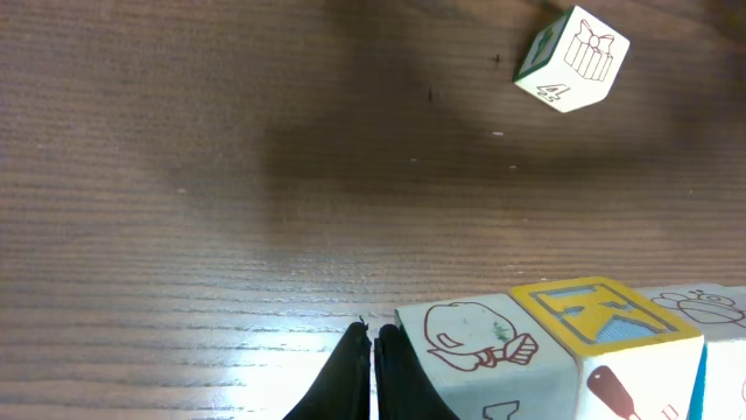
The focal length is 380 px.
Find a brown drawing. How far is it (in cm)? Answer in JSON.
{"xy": [474, 338], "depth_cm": 8.8}
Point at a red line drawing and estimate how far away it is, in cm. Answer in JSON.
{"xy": [589, 57], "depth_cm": 15.7}
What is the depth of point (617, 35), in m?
0.158
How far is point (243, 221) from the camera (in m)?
0.162
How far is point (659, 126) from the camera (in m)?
0.199
